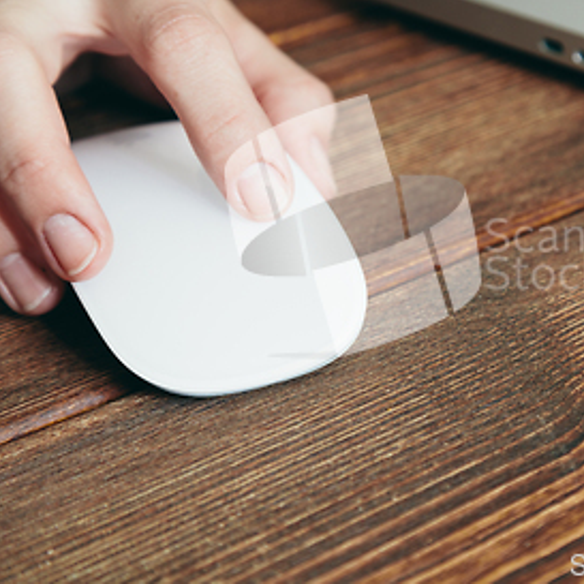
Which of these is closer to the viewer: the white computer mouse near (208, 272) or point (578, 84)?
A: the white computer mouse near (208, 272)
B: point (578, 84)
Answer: A
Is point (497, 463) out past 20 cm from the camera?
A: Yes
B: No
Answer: A
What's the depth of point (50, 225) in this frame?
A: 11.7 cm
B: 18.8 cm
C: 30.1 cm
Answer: C
